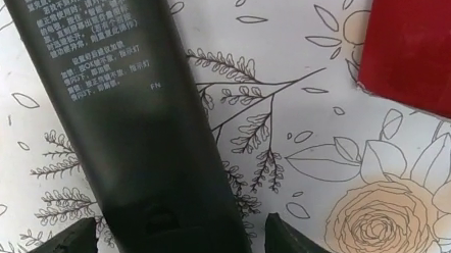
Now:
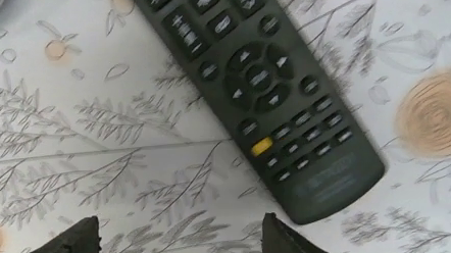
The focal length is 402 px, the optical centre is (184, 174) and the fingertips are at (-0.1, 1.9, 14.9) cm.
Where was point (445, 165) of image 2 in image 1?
out of view
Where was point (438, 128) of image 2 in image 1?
[379, 239]
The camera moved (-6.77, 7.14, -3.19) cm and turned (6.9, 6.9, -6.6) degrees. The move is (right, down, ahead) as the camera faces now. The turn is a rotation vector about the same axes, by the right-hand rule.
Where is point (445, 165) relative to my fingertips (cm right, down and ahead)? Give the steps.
In image 1: out of view, so can't triangulate
Estimated depth ≈ 18.9 cm
Right of the camera = (x - centre x) · depth / focal length = (445 - 184) · 18.9 / 402 = 12.3 cm
Down from the camera = (y - centre y) · depth / focal length = (165 - 174) · 18.9 / 402 = -0.4 cm
From the fingertips = (right, down, depth) - fingertips = (12.3, -0.4, 18.9) - (-0.1, 1.9, 14.9) = (12.4, -2.3, 4.0) cm
If I closed now, would that point be between the fingertips? no
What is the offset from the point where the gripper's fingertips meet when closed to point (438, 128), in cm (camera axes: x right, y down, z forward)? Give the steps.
In image 1: (379, 239)
Lens distortion: small
With the camera's turn undone = (379, 239) rotated by (-6.9, -6.9, 6.6) degrees = (316, 305)
Parallax in y = 305 - 128 = 177 px
Pixels from centre = 305 - 174 = 131 px
Depth = (focal length · move down - pixels from centre · move ahead) / parallax = (402 · 7.14 - 131 · (-3.19)) / 177 = (2870.28 - (-417.89)) / 177 = 3288.17 / 177 = 18.6 cm
Right of the camera ≈ 11.9 cm
Down from the camera ≈ -2.2 cm
From the fingertips = (right, down, depth) - fingertips = (11.9, -2.2, 18.6) - (-0.1, 1.9, 14.9) = (12.0, -4.1, 3.7) cm
If I closed now, would that point be between the fingertips? no
